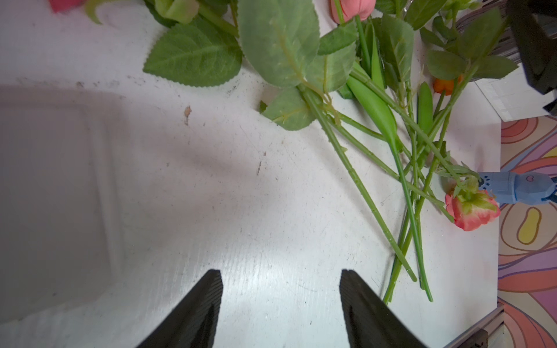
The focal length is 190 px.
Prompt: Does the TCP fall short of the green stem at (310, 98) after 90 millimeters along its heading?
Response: No

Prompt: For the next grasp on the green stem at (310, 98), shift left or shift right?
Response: Right

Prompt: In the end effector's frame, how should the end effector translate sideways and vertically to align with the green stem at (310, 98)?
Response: 21 millimeters right, 70 millimeters up

